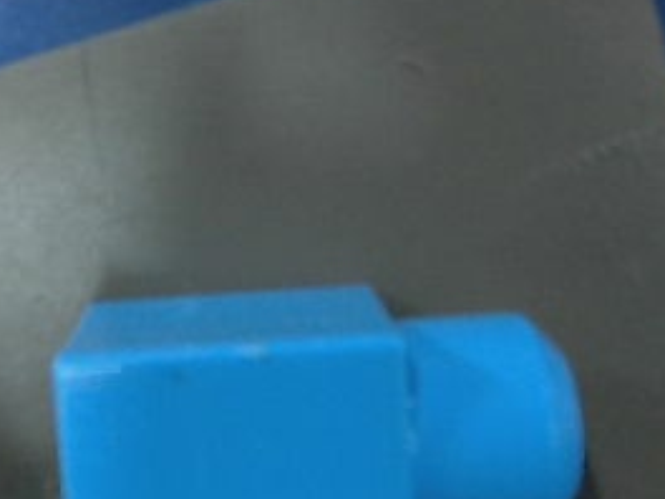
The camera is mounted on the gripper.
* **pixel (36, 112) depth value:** 5.8in
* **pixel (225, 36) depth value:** 5.9in
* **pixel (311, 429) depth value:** 4.9in
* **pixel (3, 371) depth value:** 6.0in
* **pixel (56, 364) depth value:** 4.9in
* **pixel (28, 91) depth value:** 5.8in
